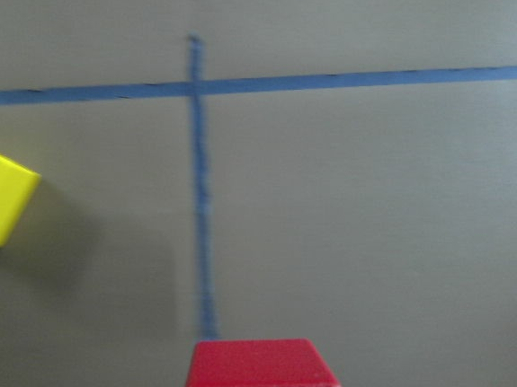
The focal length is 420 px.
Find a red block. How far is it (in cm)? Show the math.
Position in the image: (256, 373)
Edges: (189, 373), (332, 373)
Span in the image = 332 - 189 = 143 px
Actual span ≈ 4.6 cm
Distance from the camera = focal length × actual span / span in the image = 420 × 4.6 / 143 = 13.5 cm
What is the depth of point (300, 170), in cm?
28.0
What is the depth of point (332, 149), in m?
0.284
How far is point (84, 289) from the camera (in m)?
0.255
